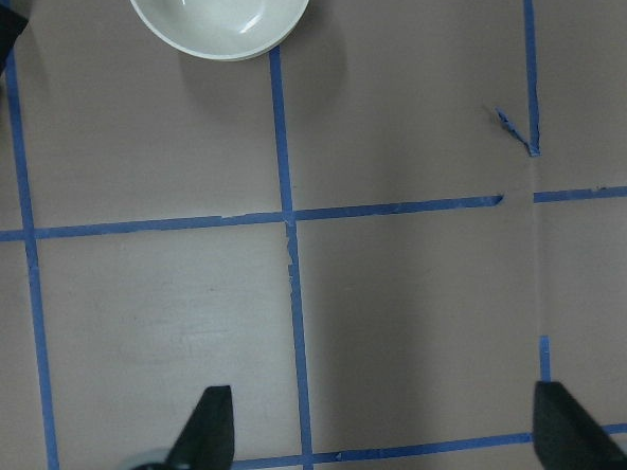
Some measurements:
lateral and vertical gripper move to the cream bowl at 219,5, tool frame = left by 12.4 cm, up by 21.5 cm
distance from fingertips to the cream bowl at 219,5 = 39.4 cm
